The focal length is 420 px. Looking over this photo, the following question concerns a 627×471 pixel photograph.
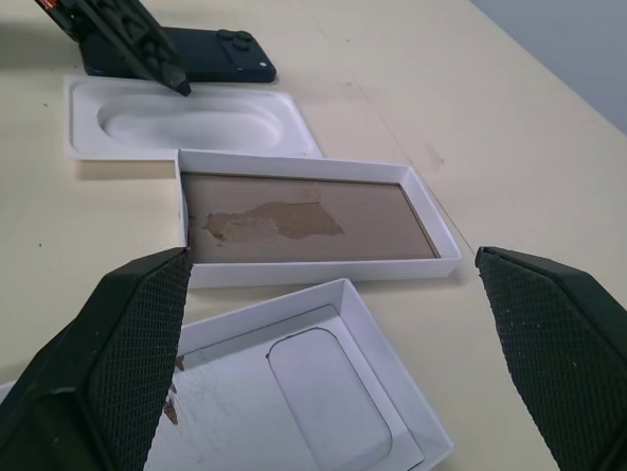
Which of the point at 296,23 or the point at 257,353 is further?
the point at 296,23

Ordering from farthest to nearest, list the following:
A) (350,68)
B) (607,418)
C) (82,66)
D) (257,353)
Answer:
(350,68), (82,66), (257,353), (607,418)

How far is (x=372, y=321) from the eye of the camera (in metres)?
0.224

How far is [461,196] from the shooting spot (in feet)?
1.152

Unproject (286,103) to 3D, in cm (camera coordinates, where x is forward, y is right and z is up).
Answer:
(36.7, -2.4, 11.6)

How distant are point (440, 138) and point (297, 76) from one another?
151mm

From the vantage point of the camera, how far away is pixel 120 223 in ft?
0.767

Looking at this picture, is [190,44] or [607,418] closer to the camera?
[607,418]

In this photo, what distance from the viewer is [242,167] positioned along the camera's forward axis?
0.286 m

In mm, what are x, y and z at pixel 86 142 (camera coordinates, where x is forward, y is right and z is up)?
(265, -148, 60)

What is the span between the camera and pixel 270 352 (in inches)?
8.21

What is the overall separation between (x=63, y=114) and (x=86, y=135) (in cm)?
2.7

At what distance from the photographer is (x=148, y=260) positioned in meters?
0.084

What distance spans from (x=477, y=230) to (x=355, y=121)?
0.144m

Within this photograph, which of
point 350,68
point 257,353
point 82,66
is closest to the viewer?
point 257,353

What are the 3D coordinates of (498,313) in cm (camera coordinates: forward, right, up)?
(9.4, 4.1, -1.7)

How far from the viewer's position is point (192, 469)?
0.166 metres

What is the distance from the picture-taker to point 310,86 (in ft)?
1.314

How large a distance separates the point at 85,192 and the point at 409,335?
20.7 cm

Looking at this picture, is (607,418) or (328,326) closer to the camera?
(607,418)

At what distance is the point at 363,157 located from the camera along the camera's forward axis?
0.348m

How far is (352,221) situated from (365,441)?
0.144 meters

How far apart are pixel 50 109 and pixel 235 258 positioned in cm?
17.0
